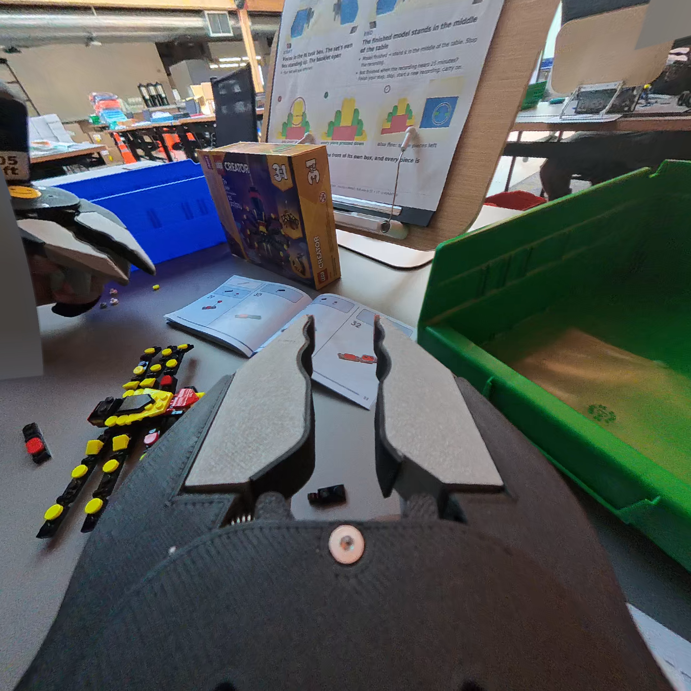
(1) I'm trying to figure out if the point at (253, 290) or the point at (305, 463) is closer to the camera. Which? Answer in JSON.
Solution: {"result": "point at (305, 463)"}
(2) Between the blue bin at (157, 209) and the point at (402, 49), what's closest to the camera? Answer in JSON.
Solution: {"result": "point at (402, 49)"}
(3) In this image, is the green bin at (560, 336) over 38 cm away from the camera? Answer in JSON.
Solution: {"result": false}
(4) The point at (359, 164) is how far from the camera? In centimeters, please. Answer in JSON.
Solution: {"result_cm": 32.3}
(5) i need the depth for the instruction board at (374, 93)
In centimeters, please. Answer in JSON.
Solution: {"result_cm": 30.1}
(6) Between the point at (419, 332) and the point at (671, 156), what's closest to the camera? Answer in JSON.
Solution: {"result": "point at (419, 332)"}
